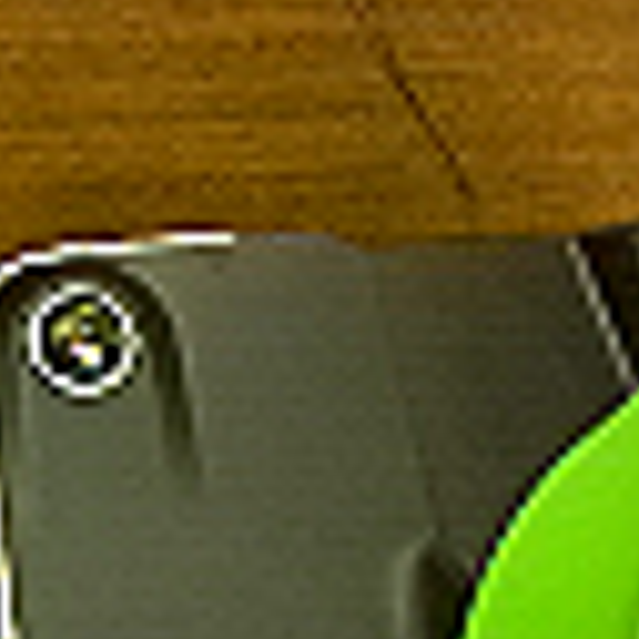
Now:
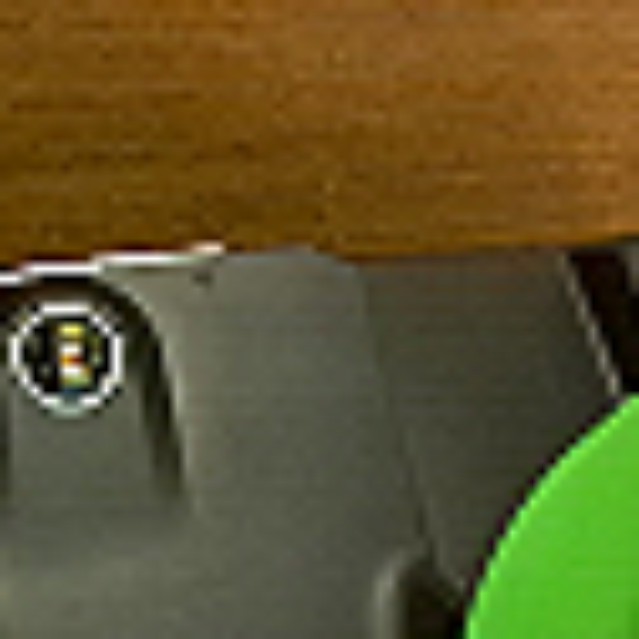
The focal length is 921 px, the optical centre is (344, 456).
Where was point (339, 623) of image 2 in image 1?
[352, 606]
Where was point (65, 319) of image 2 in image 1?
[80, 298]
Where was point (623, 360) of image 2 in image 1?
[634, 347]
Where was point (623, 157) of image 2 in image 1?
[631, 144]
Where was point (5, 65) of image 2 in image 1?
[13, 47]
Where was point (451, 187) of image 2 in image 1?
[460, 173]
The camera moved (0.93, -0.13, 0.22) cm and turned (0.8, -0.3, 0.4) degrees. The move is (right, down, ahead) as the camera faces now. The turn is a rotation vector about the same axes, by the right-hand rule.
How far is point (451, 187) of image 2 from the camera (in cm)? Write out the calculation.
In image 1: (460, 173)
Lens distortion: small
Corrected for the turn = (460, 173) rotated by (-0.8, 0.3, -0.4) degrees = (462, 186)
Parallax in x = 462 - 451 = 11 px
Pixels from centre = 462 - 344 = 118 px
Depth = (focal length · move right - pixels from centre · move ahead) / parallax = (921 · 0.93 - 118 · 0.22) / 11 = (856.53 - 25.96) / 11 = 830.57 / 11 = 75.5 cm
